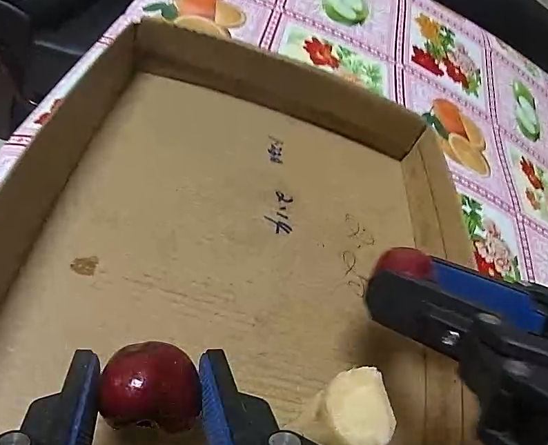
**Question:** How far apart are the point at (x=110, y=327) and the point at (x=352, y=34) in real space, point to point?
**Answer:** 347 millimeters.

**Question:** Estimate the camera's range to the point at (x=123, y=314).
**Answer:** 155 millimeters.

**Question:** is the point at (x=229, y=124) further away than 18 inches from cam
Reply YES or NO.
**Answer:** NO.

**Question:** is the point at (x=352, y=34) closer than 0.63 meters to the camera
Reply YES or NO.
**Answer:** YES.

